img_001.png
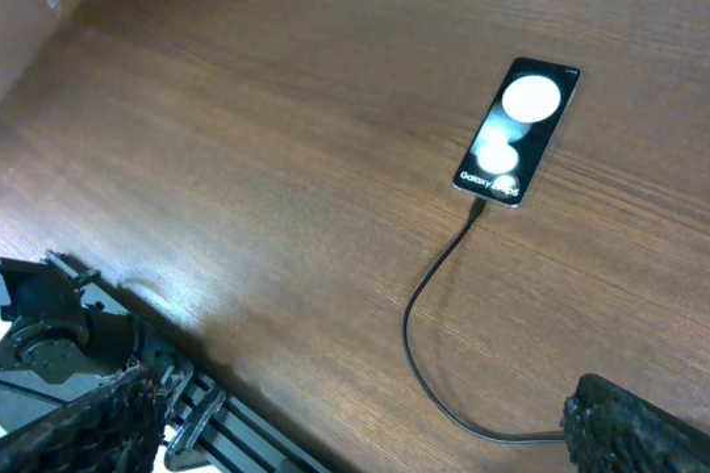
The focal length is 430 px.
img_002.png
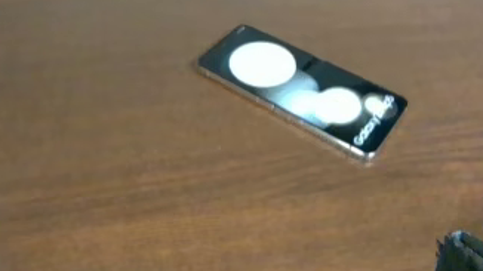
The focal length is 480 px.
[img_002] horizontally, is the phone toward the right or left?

Right.

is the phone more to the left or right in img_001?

Right.

